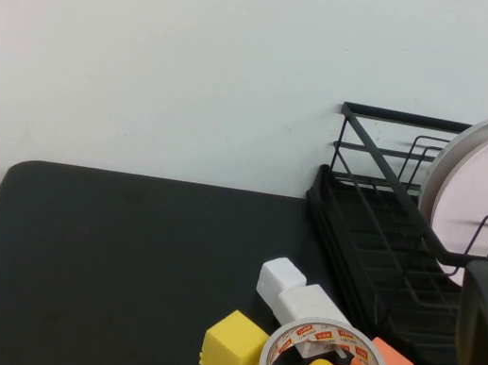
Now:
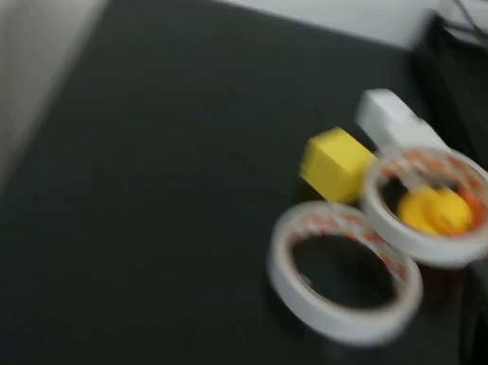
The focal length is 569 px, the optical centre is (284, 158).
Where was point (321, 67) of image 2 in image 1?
[221, 232]
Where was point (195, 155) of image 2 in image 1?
[92, 356]
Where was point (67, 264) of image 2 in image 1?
out of view
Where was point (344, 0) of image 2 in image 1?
[241, 162]
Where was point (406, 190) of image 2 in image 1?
[305, 362]
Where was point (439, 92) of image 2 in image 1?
[333, 247]
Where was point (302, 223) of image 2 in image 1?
out of view
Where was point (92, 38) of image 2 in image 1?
out of view
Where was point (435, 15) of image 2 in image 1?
[328, 170]
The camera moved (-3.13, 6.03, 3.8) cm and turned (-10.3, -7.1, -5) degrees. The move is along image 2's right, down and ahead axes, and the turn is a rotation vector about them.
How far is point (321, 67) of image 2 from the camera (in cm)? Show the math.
Same point in image 1: (221, 232)
Lens distortion: small
Corrected for the turn = (221, 232) rotated by (10.3, 7.1, 5) degrees = (290, 127)
Shift in y = 127 - 67 = 60 px
Pixels from centre = 127 - 158 = -31 px
Depth = (focal length * move down - pixels from centre * move ahead) / shift = (569 * 6.03 - (-31) * 3.8) / 60 = (3431.07 - (-117.8)) / 60 = 3548.87 / 60 = 59.1 cm
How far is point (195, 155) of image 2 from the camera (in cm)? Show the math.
Same point in image 1: (92, 356)
Lens distortion: small
Corrected for the turn = (92, 356) rotated by (10.3, 7.1, 5) degrees = (163, 229)
Shift in y = 229 - 155 = 74 px
Pixels from centre = 229 - 158 = 71 px
Depth = (focal length * move down - pixels from centre * move ahead) / shift = (569 * 6.03 - 71 * 3.8) / 74 = (3431.07 - 269.8) / 74 = 3161.27 / 74 = 42.7 cm
